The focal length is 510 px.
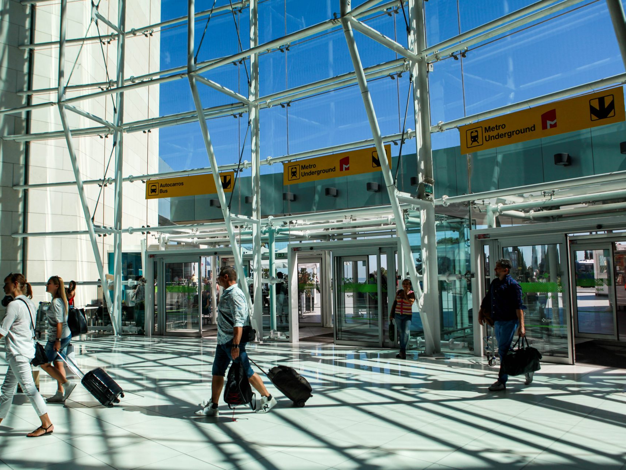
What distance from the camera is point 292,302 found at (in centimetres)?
1118

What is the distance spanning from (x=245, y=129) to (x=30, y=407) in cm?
901

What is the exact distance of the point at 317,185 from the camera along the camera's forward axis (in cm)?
1274

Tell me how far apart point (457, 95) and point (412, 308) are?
428cm

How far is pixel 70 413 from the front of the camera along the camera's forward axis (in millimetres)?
5214

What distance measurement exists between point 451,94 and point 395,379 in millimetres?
6032

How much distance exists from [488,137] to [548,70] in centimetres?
153

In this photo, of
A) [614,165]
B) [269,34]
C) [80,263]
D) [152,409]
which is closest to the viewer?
[152,409]

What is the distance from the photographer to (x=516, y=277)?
335 inches

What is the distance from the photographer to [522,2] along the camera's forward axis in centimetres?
931

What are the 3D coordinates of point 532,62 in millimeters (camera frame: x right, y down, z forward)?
(4018, -3153, 9392)

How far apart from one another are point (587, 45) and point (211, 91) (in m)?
9.05

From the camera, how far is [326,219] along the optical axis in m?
13.1

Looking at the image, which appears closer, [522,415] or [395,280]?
[522,415]

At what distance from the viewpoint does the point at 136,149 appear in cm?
1583

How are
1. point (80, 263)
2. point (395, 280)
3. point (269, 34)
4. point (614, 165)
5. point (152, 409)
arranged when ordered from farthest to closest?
point (80, 263) → point (269, 34) → point (395, 280) → point (614, 165) → point (152, 409)

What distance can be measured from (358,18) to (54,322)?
8.88 meters

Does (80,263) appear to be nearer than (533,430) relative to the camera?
No

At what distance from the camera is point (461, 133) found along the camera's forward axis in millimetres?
9700

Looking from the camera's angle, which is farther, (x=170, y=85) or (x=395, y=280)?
(x=170, y=85)

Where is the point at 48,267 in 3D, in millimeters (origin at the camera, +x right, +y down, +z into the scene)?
(-7782, 946, 14676)

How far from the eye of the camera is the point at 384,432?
4.42 meters

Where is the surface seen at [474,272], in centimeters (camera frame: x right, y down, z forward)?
(270, 62, 856)
